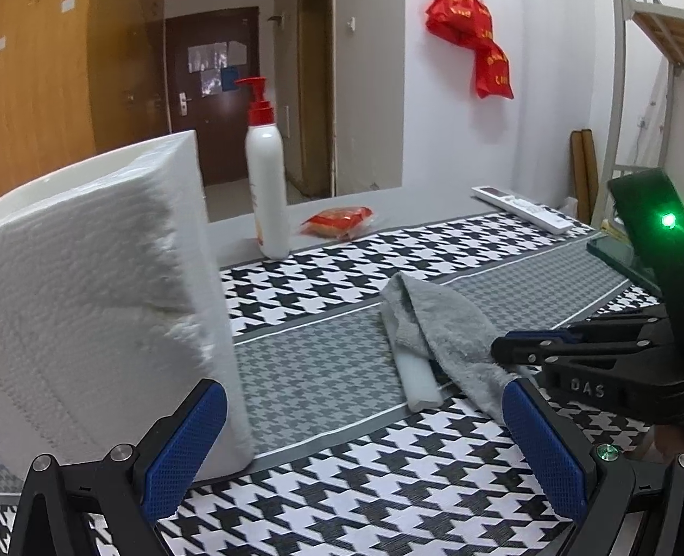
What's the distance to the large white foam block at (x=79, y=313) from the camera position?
Around 0.08 m
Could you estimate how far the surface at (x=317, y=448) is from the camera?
Around 0.18 m
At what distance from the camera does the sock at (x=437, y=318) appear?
Around 0.23 m
